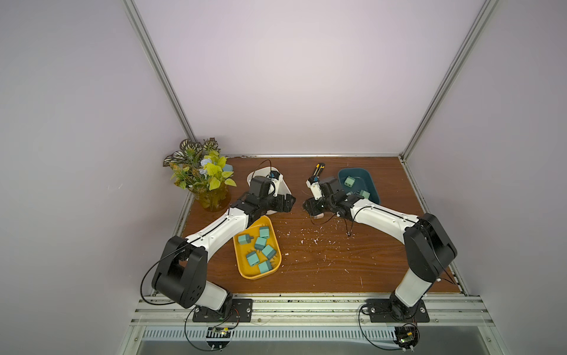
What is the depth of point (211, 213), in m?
1.01
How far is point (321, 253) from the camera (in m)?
0.88
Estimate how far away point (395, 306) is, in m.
0.65
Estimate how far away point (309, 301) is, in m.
0.78
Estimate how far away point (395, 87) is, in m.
0.99
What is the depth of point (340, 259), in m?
0.87
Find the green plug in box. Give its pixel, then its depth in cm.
(350, 181), 108.7 cm
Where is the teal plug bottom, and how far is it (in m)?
(269, 252), 0.854 m
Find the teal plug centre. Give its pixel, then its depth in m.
(260, 243), 0.887 m
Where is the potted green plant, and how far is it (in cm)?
(201, 168), 84.9 cm
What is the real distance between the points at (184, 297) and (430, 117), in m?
1.18
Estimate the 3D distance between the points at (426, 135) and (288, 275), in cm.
95.8
